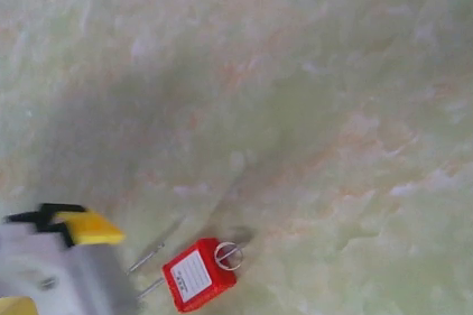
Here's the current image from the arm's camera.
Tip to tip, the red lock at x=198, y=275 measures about 0.06 metres.
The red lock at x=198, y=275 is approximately 0.04 metres in width.
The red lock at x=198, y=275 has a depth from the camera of 0.31 metres.
